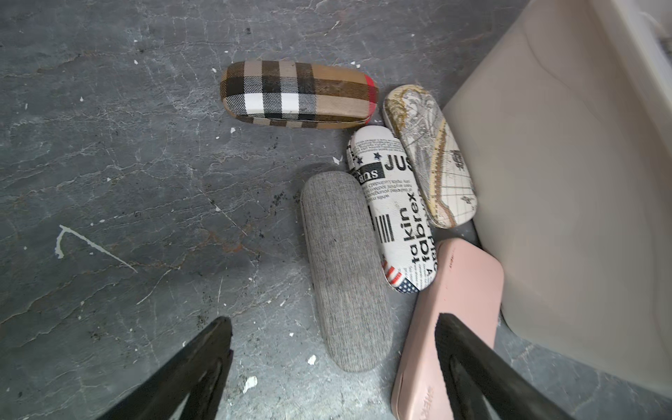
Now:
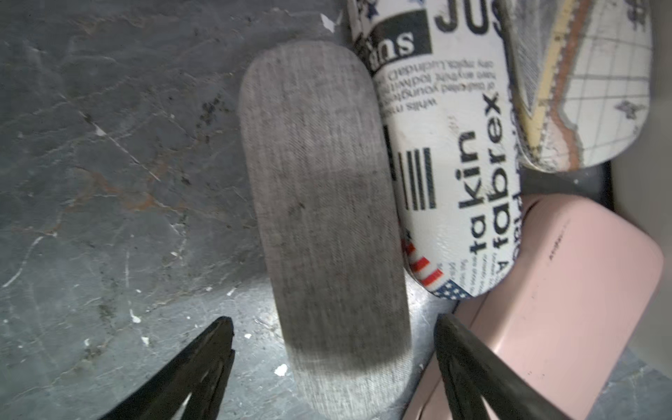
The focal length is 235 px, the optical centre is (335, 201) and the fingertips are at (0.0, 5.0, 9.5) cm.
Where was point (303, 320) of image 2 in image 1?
[336, 300]
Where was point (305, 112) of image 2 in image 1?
[335, 199]
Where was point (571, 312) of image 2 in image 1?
[466, 296]
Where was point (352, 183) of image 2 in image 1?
[356, 230]
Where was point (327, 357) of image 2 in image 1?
[349, 322]
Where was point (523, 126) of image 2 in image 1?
[428, 206]
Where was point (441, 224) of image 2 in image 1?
[397, 248]
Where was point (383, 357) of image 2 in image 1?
[377, 322]
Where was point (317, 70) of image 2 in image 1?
[339, 182]
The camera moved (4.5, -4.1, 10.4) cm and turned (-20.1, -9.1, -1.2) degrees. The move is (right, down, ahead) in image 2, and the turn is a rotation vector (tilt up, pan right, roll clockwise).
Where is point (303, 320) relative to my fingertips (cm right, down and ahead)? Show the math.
Same point in image 1: (336, 300)
Lens distortion: small
Without the rotation = (336, 300) rotated by (20.1, 9.1, 1.2) degrees = (371, 213)
Shift in y = 213 − 320 = -107 px
Pixels from centre = 213 − 201 = 12 px
Depth = (focal length × move down − pixels from centre × move ahead) ÷ shift = (235 × (-4.1) − 12 × 10.4) ÷ (-107) = (-963.5 − 124.8) ÷ (-107) = -1088.3 ÷ (-107) = 10.2 cm
Right of the camera ≈ -1.4 cm
Down from the camera ≈ 4.9 cm
From the fingertips = (right, down, depth) − fingertips = (-1.4, 4.9, 10.2) − (0.0, 5.0, 9.5) = (-1.4, -0.1, 0.7) cm
Would closing now pinch that exact spot? maybe
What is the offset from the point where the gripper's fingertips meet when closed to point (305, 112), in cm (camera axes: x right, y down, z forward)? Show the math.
Same point in image 1: (335, 199)
Lens distortion: small
Without the rotation = (335, 199) rotated by (20.1, 9.1, 1.2) degrees = (375, 112)
Shift in x = 375 − 305 = 70 px
Pixels from centre = 375 − 335 = 40 px
Depth = (focal length × move right − pixels from centre × move ahead) ÷ shift = (235 × 4.5 − 40 × 10.4) ÷ 70 = (1057.5 − 416) ÷ 70 = 641.5 ÷ 70 = 9.2 cm
Right of the camera ≈ -1.2 cm
Down from the camera ≈ -3.3 cm
From the fingertips = (right, down, depth) − fingertips = (-1.2, -3.3, 9.2) − (0.0, 5.0, 9.5) = (-1.2, -8.3, -0.3) cm
Would closing now pinch that exact spot? no
